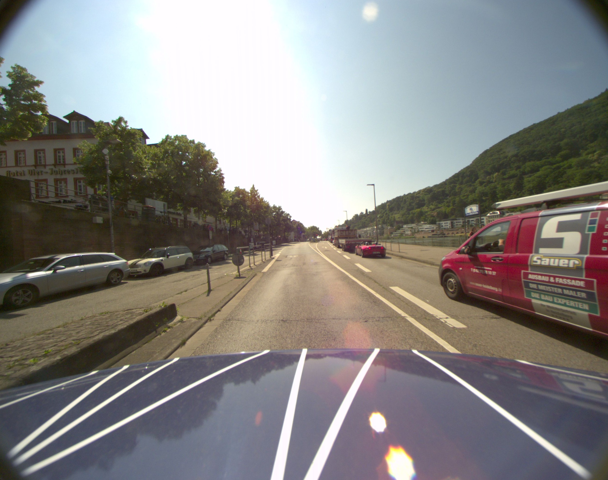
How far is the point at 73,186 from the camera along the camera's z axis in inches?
975

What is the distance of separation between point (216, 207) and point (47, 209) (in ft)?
46.2

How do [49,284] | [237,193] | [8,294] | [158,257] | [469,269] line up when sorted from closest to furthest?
[469,269] → [8,294] → [49,284] → [158,257] → [237,193]

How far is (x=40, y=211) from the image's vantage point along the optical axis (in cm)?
881

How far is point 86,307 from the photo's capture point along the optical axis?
640cm

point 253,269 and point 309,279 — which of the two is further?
point 253,269

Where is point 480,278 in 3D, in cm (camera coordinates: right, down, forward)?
(336, 70, 410)

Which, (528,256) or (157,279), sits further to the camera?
(157,279)

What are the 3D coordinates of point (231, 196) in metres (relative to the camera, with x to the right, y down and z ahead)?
(-10.11, -6.33, 29.24)

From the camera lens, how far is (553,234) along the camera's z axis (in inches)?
115

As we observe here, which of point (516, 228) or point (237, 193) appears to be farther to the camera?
point (237, 193)

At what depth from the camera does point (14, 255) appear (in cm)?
829

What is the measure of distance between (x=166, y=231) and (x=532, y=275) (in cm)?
1852

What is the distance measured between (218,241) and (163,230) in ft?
25.7

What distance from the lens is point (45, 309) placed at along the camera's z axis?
6393mm

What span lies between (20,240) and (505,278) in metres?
15.1

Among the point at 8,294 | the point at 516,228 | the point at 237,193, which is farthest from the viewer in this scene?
the point at 237,193

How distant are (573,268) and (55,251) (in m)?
15.6

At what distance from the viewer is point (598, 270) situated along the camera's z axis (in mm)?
2414

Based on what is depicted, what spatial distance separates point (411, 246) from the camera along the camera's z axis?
2337cm

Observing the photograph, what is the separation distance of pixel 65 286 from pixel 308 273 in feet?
28.9

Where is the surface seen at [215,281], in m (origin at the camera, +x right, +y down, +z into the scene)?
(-4.13, 1.78, 9.83)

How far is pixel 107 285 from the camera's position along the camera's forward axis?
859 cm
